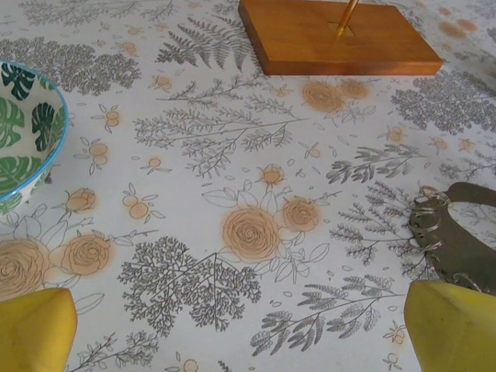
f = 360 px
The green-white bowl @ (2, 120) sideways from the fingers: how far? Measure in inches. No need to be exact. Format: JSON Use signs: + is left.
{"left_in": 6}
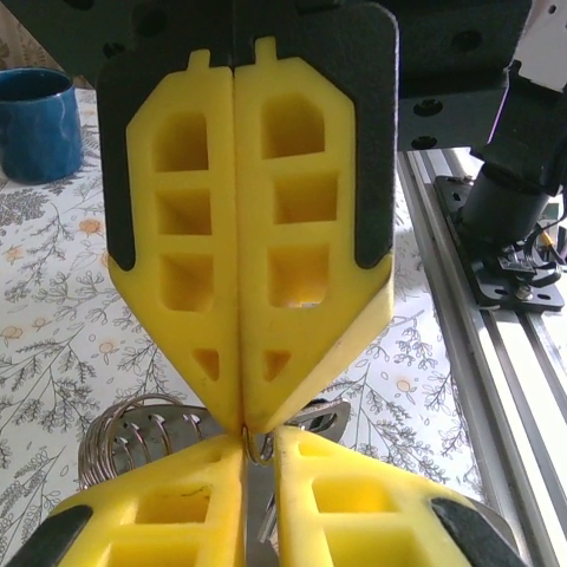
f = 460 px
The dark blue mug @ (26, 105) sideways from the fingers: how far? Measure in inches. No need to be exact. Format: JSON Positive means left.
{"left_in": 8}
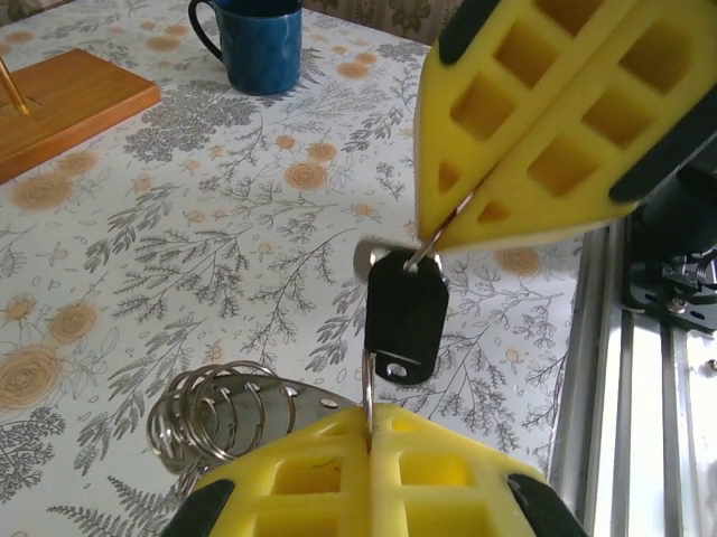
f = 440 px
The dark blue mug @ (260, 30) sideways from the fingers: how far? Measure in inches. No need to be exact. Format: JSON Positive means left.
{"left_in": 4}
